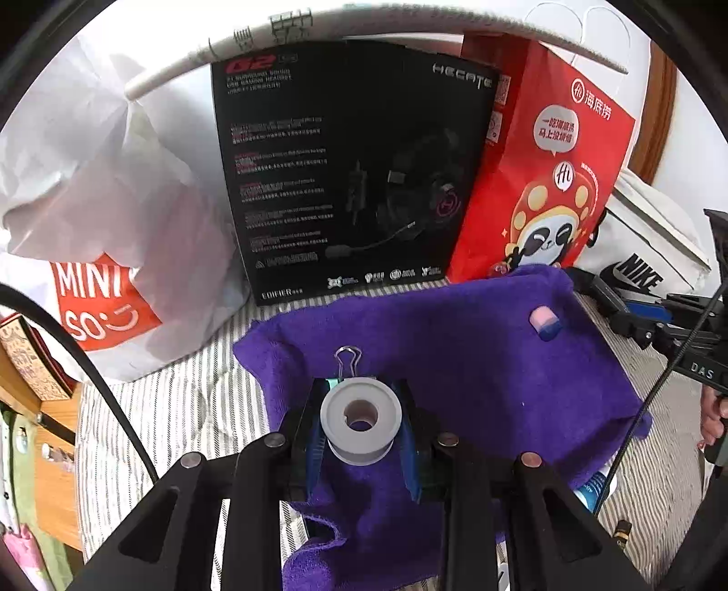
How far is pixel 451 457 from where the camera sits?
6.9 centimetres

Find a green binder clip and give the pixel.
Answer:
(348,359)

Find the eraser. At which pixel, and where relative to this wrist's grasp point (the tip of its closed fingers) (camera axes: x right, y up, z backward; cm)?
(545, 323), offset (20.1, 2.6, -12.0)

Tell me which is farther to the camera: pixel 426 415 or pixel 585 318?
pixel 585 318

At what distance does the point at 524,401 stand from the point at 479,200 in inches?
7.39

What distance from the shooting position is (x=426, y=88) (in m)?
0.144

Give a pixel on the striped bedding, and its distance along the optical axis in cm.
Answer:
(182, 409), 19.6 cm

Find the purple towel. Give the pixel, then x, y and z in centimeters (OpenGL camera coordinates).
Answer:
(477, 378), at (10.5, -5.6, -22.6)

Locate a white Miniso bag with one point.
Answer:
[91,255]

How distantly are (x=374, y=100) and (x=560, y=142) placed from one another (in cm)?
18.6

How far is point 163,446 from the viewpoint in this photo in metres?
0.172

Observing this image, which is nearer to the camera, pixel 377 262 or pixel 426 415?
pixel 426 415

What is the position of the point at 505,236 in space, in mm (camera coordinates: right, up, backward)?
(150, 80, -248)

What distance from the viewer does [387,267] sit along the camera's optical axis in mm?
273

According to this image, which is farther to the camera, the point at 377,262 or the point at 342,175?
the point at 377,262

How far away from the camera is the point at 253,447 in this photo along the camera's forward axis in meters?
0.073

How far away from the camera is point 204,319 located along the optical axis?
21.8 cm

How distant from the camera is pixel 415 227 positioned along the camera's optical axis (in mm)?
242

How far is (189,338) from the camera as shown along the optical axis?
20.7 cm

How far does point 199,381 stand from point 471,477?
23.1 centimetres

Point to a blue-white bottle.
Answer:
(591, 489)

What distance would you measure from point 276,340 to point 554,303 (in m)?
0.307

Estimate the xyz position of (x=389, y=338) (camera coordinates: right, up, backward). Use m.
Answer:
(0.027, -0.021, -0.242)
